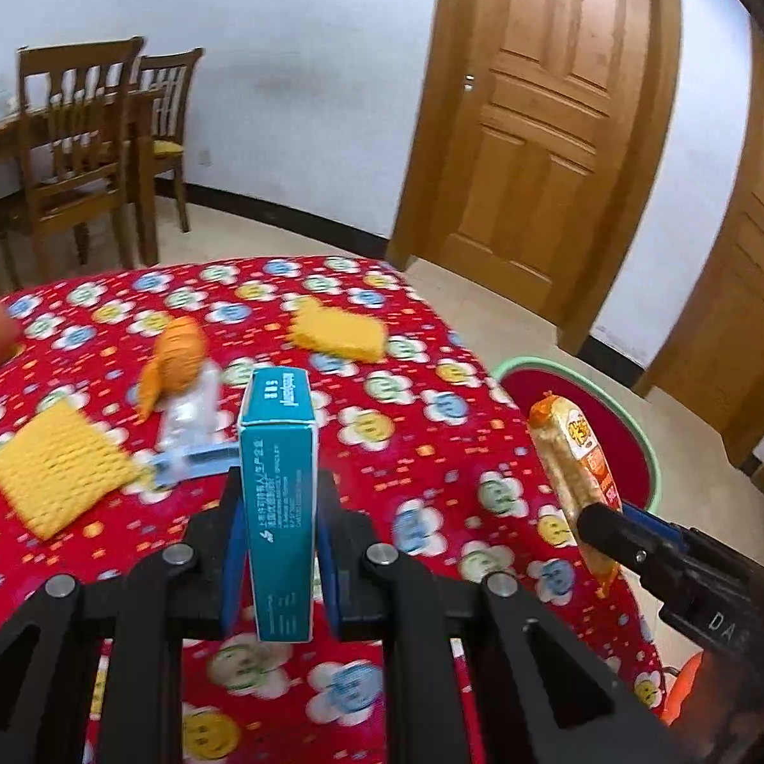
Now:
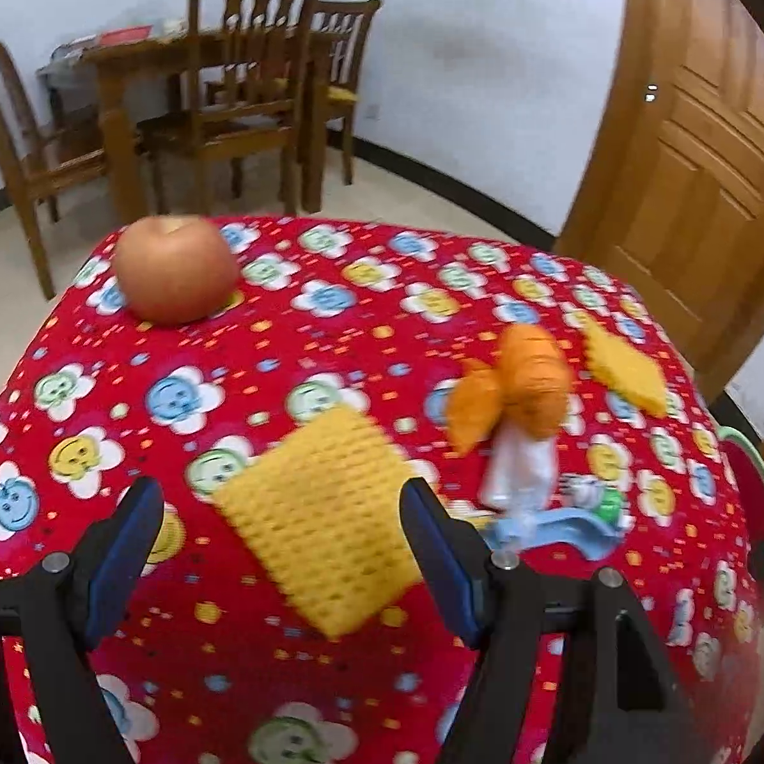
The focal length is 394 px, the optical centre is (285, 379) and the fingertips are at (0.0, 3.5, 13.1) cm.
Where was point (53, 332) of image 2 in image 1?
out of view
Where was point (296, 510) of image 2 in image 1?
[27, 466]
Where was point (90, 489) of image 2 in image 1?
out of view
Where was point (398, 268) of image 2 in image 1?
[134, 302]
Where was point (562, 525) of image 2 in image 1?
[222, 456]
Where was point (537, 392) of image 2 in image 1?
[164, 361]
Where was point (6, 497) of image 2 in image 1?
out of view
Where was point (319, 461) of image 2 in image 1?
[42, 436]
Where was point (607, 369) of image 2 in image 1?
[306, 335]
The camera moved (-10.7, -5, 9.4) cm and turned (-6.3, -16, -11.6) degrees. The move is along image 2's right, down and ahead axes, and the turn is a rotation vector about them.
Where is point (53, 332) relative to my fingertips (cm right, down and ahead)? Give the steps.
Same point in image 1: out of view, so can't triangulate
Estimated depth ≈ 22.8 cm
Right of the camera ≈ -15.5 cm
Down from the camera ≈ -3.1 cm
From the fingertips = (right, down, depth) − fingertips = (-15.5, -3.1, 22.8) − (0.0, 3.5, 13.1) = (-15.5, -6.6, 9.7) cm
Between the fingers? no
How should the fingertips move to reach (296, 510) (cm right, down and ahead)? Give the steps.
Same point in image 1: (27, 466)
Lens distortion: too large to triangulate
Estimated depth ≈ 14.3 cm
Right of the camera ≈ 0.4 cm
Down from the camera ≈ 5.0 cm
From the fingertips = (right, down, depth) − fingertips = (0.4, 5.0, 14.3) − (0.0, 3.5, 13.1) = (0.4, 1.5, 1.2) cm
Between the fingers? maybe
